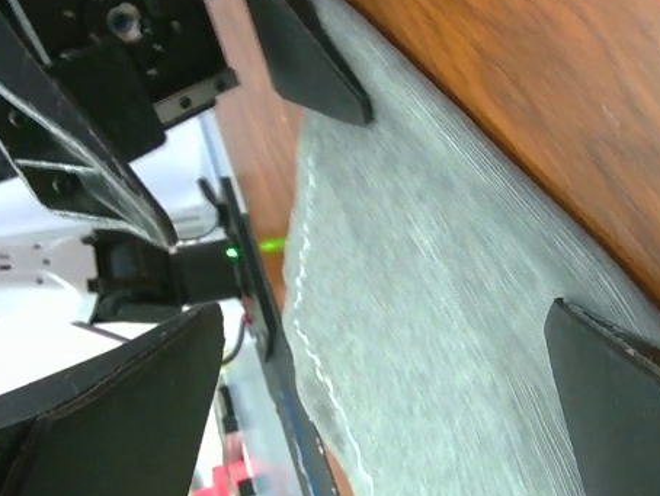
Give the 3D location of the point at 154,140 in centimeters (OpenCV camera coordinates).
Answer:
(-7.8, -4.9, 26.6)

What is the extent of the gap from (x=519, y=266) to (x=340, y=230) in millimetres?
145

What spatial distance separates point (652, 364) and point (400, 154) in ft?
0.450

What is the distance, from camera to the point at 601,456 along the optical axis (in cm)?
11.1

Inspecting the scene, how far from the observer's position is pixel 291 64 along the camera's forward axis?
25.4 centimetres

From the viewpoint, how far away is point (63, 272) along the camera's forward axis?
0.500 meters

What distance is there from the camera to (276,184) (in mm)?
434

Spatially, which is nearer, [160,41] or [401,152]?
[401,152]

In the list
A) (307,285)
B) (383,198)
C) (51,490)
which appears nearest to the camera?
(51,490)

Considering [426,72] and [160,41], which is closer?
[426,72]

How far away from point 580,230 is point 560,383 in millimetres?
39

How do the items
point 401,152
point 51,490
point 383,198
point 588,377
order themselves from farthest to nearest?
point 383,198, point 401,152, point 588,377, point 51,490

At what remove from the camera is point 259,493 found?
2.832 feet

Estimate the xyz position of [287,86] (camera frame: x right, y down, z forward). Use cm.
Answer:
(-1.9, -7.5, 26.7)

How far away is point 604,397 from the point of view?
110 mm

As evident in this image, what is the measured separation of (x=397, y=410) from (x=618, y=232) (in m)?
0.164

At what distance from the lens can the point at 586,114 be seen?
0.125 m

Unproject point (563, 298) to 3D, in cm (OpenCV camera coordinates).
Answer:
(5.9, 1.3, 14.0)

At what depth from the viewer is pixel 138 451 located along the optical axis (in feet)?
0.342

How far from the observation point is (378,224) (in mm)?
249

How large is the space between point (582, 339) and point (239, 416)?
0.875m

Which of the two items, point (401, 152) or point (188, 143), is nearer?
point (401, 152)

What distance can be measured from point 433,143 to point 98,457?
139 mm
